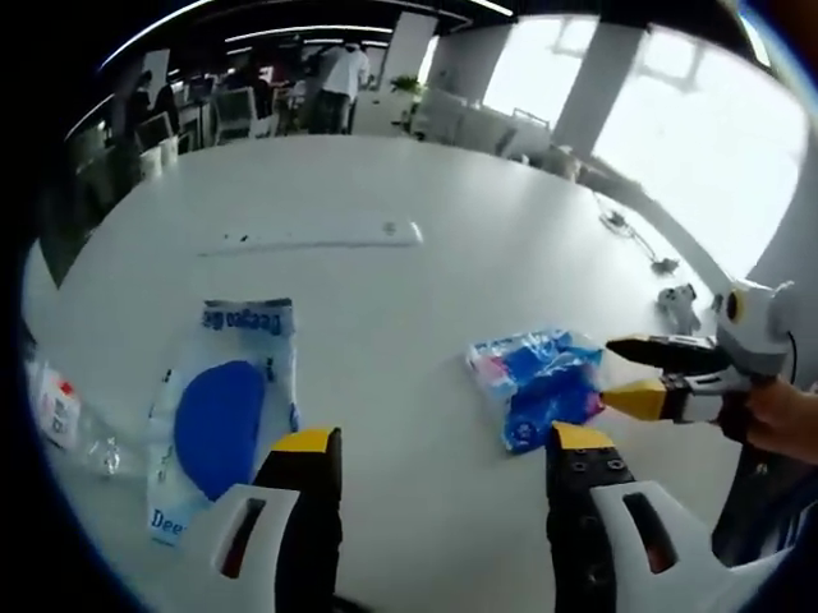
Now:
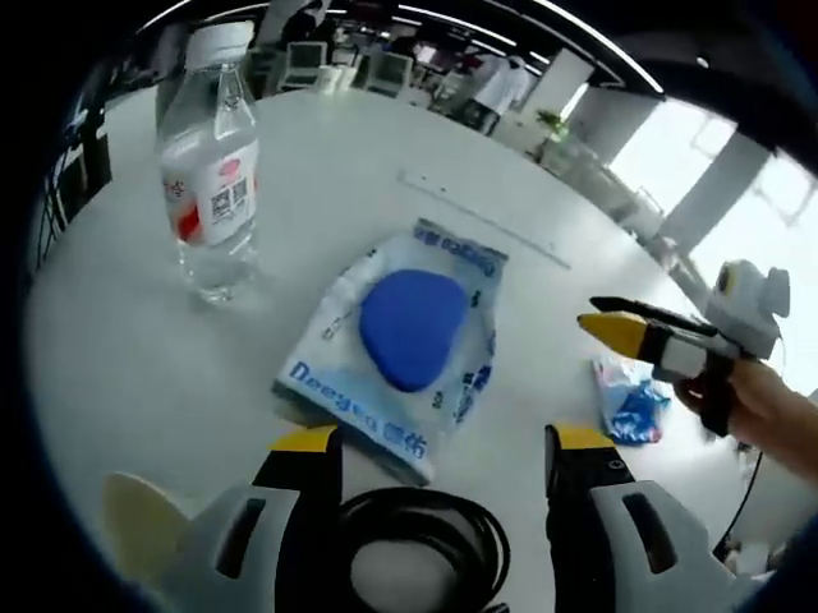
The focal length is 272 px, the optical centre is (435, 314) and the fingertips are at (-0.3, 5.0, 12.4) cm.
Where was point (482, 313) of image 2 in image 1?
[281, 384]
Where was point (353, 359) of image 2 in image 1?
[185, 489]
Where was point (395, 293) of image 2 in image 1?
[195, 406]
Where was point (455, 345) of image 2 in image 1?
[262, 435]
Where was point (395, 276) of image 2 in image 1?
[191, 388]
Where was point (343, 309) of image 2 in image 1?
[165, 446]
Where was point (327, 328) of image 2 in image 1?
[159, 471]
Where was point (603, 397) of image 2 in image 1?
[488, 399]
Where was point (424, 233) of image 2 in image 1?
[211, 316]
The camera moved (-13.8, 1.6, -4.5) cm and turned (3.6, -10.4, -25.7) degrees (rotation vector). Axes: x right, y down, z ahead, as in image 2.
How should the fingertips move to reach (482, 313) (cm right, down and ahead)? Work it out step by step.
Match in image 1: (281, 384)
Lens distortion: too large to triangulate
Estimated depth ≈ 23.1 cm
Right of the camera = (x - centre x) * depth / focal length = (482 - 435) * 23.1 / 272 = 4.0 cm
Down from the camera = (y - centre y) * depth / focal length = (313 - 314) * 23.1 / 272 = -0.1 cm
Offset = (right, down, depth) - fingertips = (4.0, -0.1, 23.1) - (-0.3, 5.0, 12.4) = (4.3, -5.1, 10.7) cm
Would the fingertips close on that exact spot? no
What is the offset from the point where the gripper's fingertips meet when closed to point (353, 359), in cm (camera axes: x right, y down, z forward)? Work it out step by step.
Match in image 1: (185, 489)
Lens distortion: too large to triangulate
Estimated depth ≈ 16.7 cm
Right of the camera ≈ -5.3 cm
Down from the camera ≈ 2.9 cm
Offset = (right, down, depth) - fingertips = (-5.3, 2.9, 16.7) - (-0.3, 5.0, 12.4) = (-5.0, -2.1, 4.3) cm
Would the fingertips close on that exact spot? no
